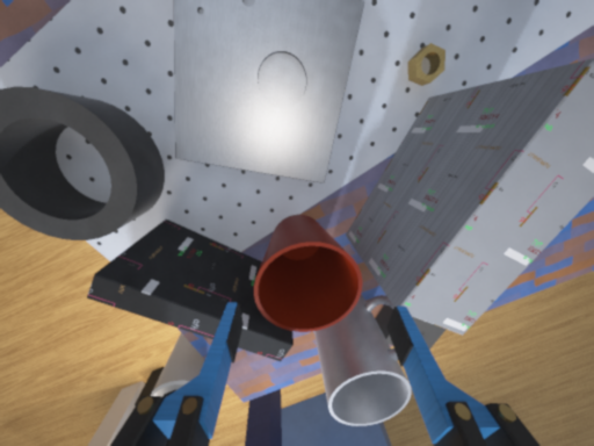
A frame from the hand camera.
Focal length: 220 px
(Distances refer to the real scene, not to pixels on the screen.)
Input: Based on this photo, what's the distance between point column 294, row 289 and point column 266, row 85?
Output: 19.1 cm
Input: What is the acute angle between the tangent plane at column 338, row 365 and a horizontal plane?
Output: 90°
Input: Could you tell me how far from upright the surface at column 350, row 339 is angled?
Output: 0°
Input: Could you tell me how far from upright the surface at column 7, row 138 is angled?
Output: 0°
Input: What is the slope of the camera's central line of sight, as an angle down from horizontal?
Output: 68°
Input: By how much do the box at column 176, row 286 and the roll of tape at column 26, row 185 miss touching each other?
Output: 1.7 cm
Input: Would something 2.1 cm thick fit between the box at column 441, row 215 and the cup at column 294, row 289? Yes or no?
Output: no
